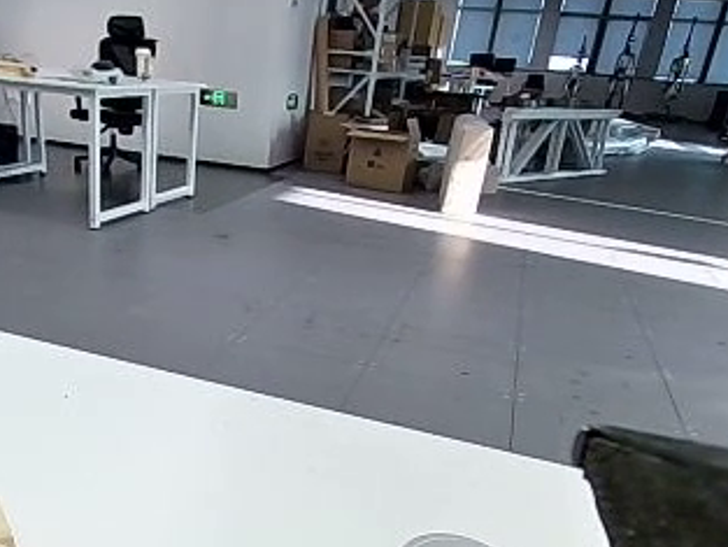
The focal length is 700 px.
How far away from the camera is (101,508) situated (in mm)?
332

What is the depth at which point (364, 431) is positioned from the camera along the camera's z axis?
0.448 m

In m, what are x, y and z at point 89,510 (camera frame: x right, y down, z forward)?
(-0.138, 0.119, 0.328)

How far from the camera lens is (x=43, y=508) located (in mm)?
324

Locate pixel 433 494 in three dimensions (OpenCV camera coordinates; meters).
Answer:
(0.040, 0.123, 0.392)

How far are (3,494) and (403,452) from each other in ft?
0.764

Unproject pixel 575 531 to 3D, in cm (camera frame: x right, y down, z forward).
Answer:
(11.1, 13.6, 37.8)

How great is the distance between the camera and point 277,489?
0.373 m

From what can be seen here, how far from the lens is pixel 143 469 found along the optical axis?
37.0 centimetres

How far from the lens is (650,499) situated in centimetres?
8.2

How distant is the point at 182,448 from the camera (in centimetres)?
39.7

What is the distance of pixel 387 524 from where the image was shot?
35.9 cm

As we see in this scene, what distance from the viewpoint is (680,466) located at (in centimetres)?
7.7
